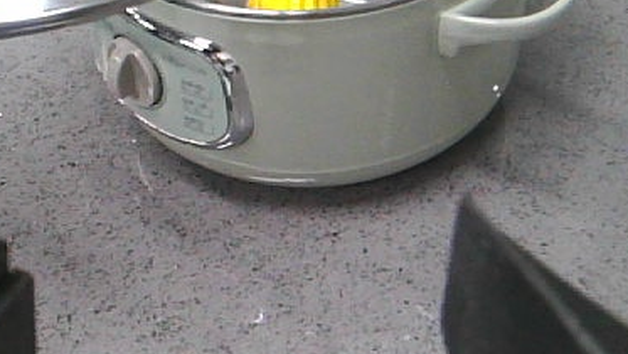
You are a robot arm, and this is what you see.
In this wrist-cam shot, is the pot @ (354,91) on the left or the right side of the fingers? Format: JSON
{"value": "right"}
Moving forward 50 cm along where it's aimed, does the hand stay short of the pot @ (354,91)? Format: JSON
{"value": false}
